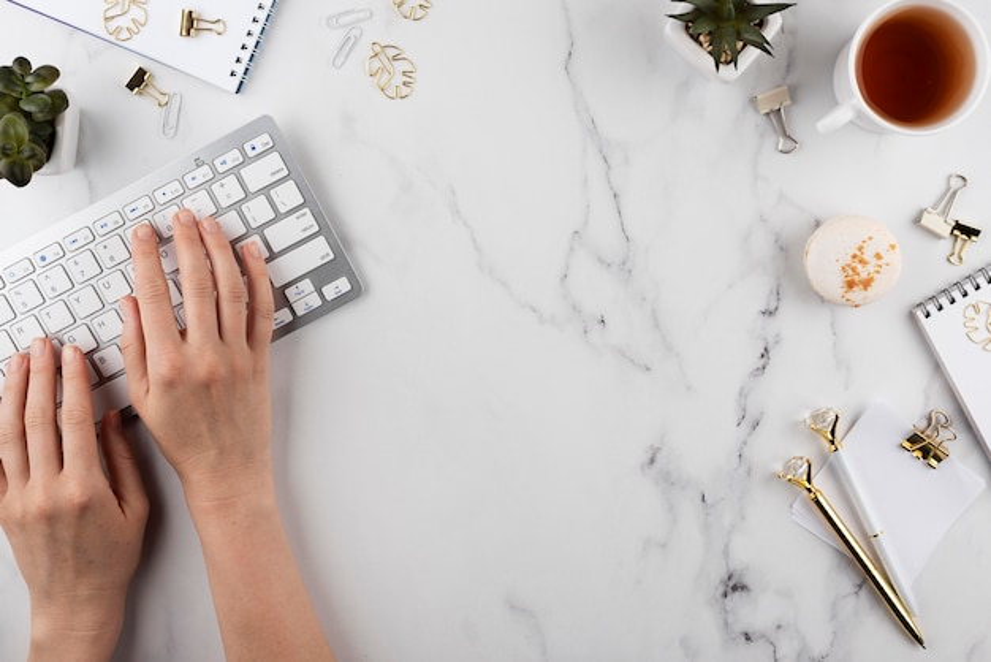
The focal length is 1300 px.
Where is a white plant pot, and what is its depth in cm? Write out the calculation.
Pixel: (706, 59)
Endpoints: (675, 49), (773, 43)
Apparent size = sqrt((773 - 675)^2 + (49 - 43)^2) = 98 px
Real size: about 5.3 cm
Distance = focal length * real size / apparent size = 1300 * 5.3 / 98 = 70.3 cm
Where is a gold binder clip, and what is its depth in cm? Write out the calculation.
Pixel: (931, 439)
Endpoints: (918, 458), (947, 415)
Apparent size = sqrt((947 - 918)^2 + (458 - 415)^2) = 52 px
Real size: about 2.9 cm
Distance = focal length * real size / apparent size = 1300 * 2.9 / 52 = 72.5 cm
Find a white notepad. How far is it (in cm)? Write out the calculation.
Pixel: (893, 490)
Endpoints: (809, 442), (958, 517)
Apparent size = sqrt((958 - 809)^2 + (517 - 442)^2) = 167 px
Real size: about 9.6 cm
Distance = focal length * real size / apparent size = 1300 * 9.6 / 167 = 74.7 cm
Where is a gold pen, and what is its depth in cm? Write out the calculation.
Pixel: (844, 534)
Endpoints: (789, 460), (925, 646)
Apparent size = sqrt((925 - 789)^2 + (646 - 460)^2) = 230 px
Real size: about 13.2 cm
Distance = focal length * real size / apparent size = 1300 * 13.2 / 230 = 74.6 cm
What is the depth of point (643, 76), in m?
0.742
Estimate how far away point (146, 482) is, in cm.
73.6
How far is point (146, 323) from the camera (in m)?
0.701
